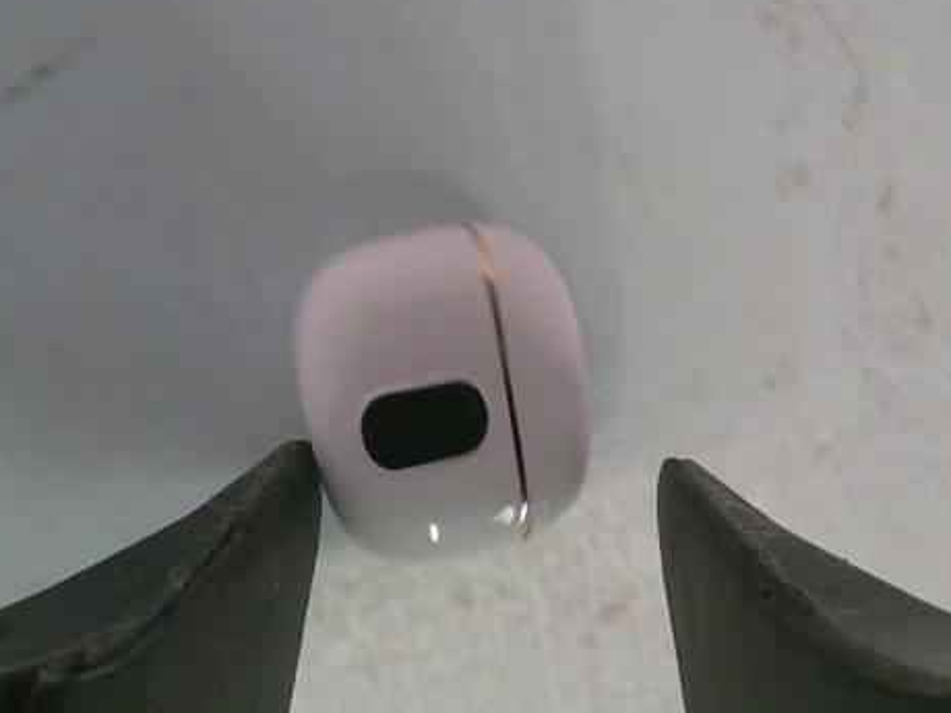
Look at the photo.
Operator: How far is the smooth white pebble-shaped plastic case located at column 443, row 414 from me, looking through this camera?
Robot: Seen from the camera, the smooth white pebble-shaped plastic case located at column 443, row 414 lies at a depth of 13.2 centimeters.
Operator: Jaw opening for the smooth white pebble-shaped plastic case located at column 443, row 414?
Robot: The real-world width of the smooth white pebble-shaped plastic case located at column 443, row 414 is close to 4.3 centimeters.
